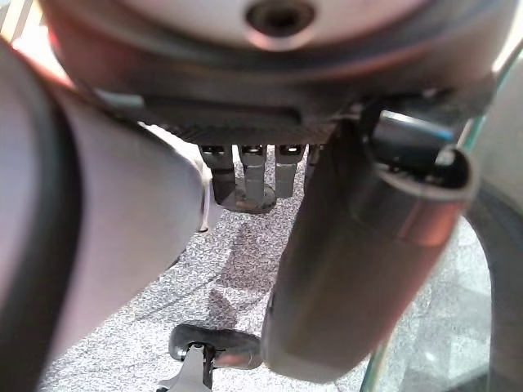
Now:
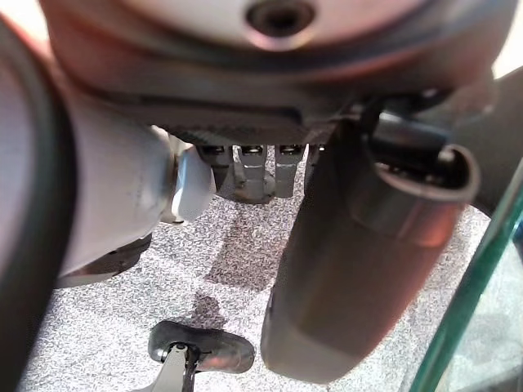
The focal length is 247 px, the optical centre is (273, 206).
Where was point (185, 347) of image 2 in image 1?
[202, 346]
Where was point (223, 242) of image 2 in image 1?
[231, 250]
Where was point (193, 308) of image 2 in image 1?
[206, 311]
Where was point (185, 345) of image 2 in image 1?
[202, 344]
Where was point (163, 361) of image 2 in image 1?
[182, 360]
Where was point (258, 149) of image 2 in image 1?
on the gripper
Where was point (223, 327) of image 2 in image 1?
[235, 327]
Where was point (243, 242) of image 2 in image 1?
[249, 249]
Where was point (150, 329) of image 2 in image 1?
[169, 332]
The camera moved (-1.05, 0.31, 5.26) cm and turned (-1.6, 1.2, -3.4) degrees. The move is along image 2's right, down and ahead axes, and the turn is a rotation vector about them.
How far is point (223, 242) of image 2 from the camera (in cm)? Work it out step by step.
Same point in image 1: (231, 250)
Lens distortion: small
Corrected for the turn = (231, 250) rotated by (1.6, -1.2, 3.4) degrees = (224, 240)
Disparity in y = 240 − 242 = -2 px, too small to triangulate
Depth by eye ≈ 47.6 cm
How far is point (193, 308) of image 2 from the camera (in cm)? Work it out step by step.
Same point in image 1: (206, 311)
Lens distortion: small
Corrected for the turn = (206, 311) rotated by (1.6, -1.2, 3.4) degrees = (195, 299)
Disparity in y = 299 − 308 = -9 px, too small to triangulate
Depth by eye ≈ 47.6 cm
